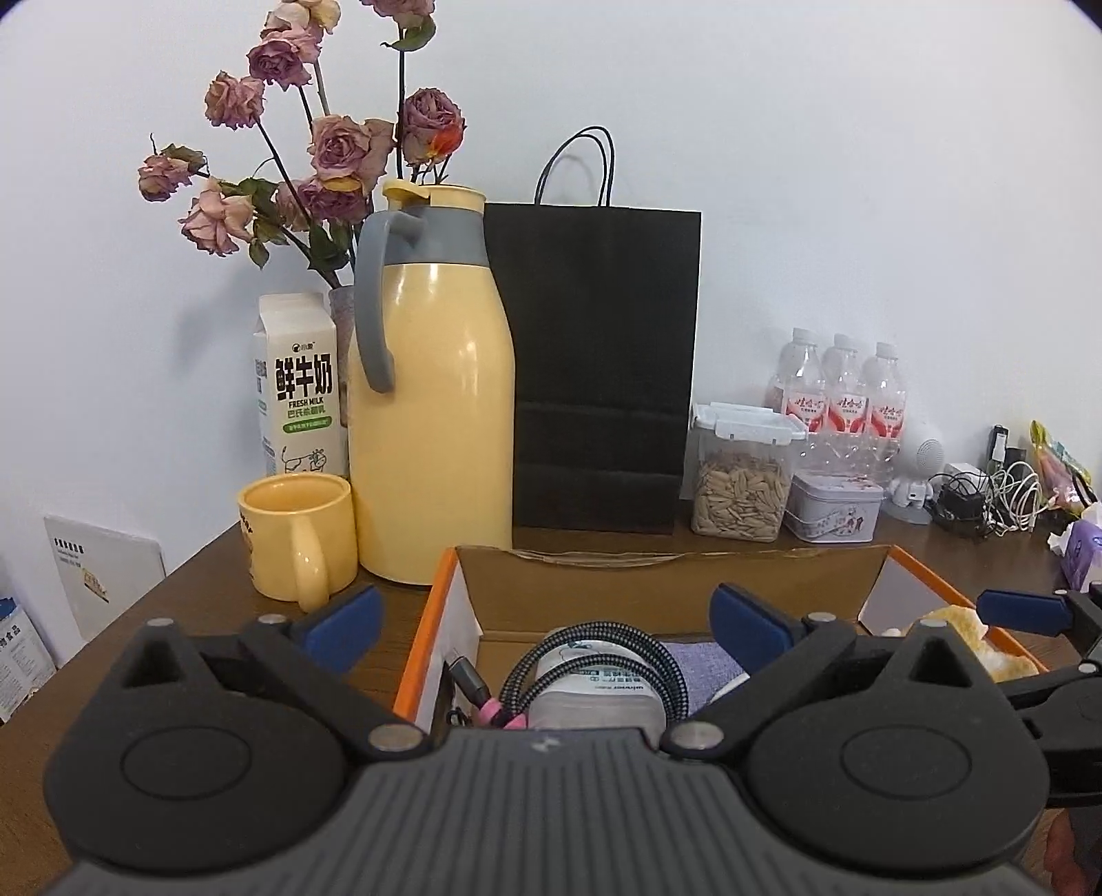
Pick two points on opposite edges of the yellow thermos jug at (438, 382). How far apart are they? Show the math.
Actual size ≈ 13.1 cm
Edge pixels: (348, 382), (514, 382)
Size in the image = 514 - 348 = 166 px
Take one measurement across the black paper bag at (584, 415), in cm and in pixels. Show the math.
Actual size ≈ 32.6 cm
Edge pixels: (580, 528), (593, 207)
Size in the image = √((593 - 580)² + (528 - 207)²) = 321 px
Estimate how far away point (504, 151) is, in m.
0.537
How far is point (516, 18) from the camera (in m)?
0.482
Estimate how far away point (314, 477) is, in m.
0.416
